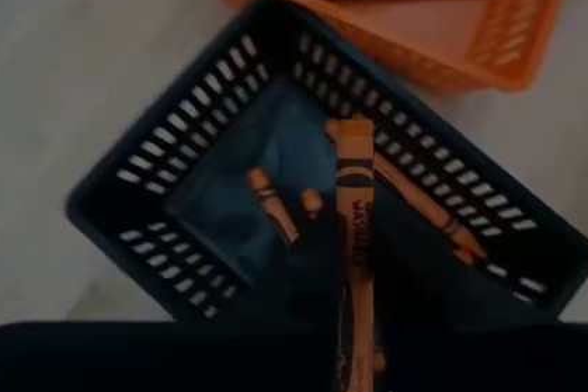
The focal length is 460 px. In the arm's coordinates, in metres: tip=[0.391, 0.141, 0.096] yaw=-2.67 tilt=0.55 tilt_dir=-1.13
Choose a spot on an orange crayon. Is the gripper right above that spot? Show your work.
Orange crayon: pixel (348, 200)
Going straight down, the gripper lands at: (331, 233)
Gap right in the picture: about -0.004 m
Gap up in the picture: about 0.006 m
Picture right, in the arm's axes = (cos(yaw), sin(yaw)) = (cos(-2.67), sin(-2.67)) = (-0.891, -0.454)
Picture up, in the arm's axes = (-sin(yaw), cos(yaw)) = (0.454, -0.891)
Move = gap right * picture right + gap up * picture up = -0.004 * (-0.891, -0.454) + 0.006 * (0.454, -0.891) = (0.006, -0.004) m
New position = tip + move = (0.391, 0.141) + (0.006, -0.004) = (0.397, 0.137) m
Length of the move = sqrt(0.006^2 + (-0.004)^2) = 0.007 m
Lined up (within 0.02 m)? 0.007 < 0.02, so yes
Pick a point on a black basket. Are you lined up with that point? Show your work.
Black basket: pixel (152, 200)
Going straight down, the gripper lands at: (331, 233)
Gap right in the picture: about -0.079 m
Gap up in the picture: about 0.014 m
Picture right, in the arm's axes = (cos(yaw), sin(yaw)) = (cos(-2.67), sin(-2.67)) = (-0.891, -0.454)
Picture up, in the arm's axes = (-sin(yaw), cos(yaw)) = (0.454, -0.891)
Move = gap right * picture right + gap up * picture up = -0.079 * (-0.891, -0.454) + 0.014 * (0.454, -0.891) = (0.077, 0.023) m
New position = tip + move = (0.391, 0.141) + (0.077, 0.023) = (0.468, 0.164) m
Length of the move = sqrt(0.077^2 + 0.023^2) = 0.080 m
Lined up (within 0.02 m)? 0.080 >= 0.02, so no
